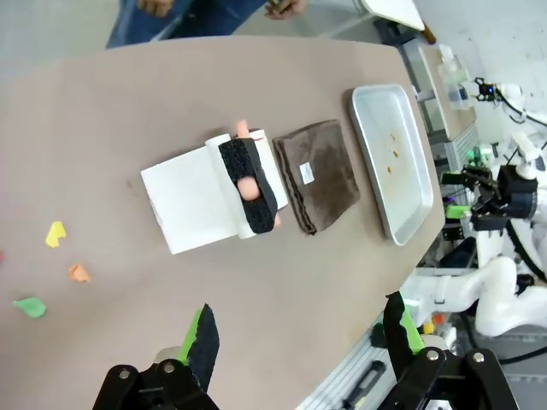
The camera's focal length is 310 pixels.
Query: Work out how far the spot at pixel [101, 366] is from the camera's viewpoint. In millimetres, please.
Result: It's about 274 mm away.
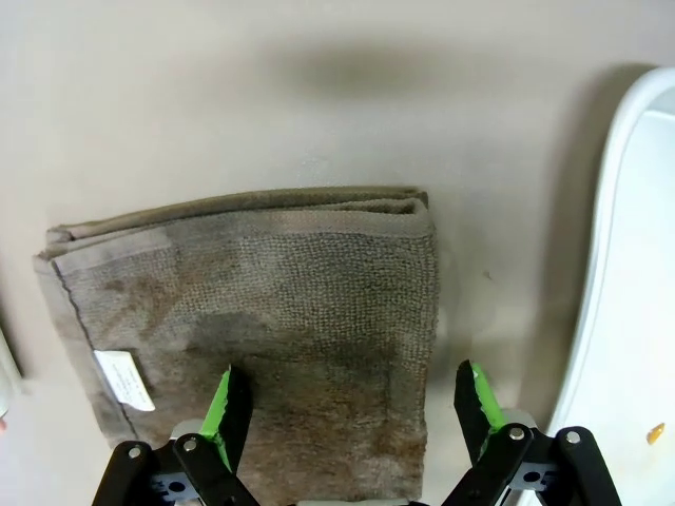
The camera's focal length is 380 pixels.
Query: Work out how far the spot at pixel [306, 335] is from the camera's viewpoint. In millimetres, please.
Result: It's about 138 mm away.
